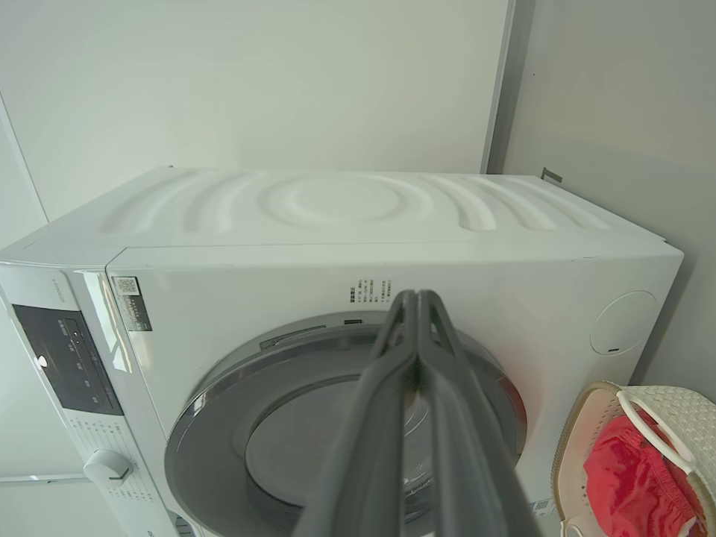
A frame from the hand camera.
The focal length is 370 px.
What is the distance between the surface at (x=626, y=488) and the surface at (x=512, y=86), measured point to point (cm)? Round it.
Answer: Around 94 cm
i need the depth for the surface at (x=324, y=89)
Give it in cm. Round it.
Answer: Around 90 cm
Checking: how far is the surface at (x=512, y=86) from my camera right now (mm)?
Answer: Around 948 mm
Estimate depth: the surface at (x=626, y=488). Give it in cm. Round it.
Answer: Around 39 cm
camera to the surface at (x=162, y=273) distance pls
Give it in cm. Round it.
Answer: Around 42 cm
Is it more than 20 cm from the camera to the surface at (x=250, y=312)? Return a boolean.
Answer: True
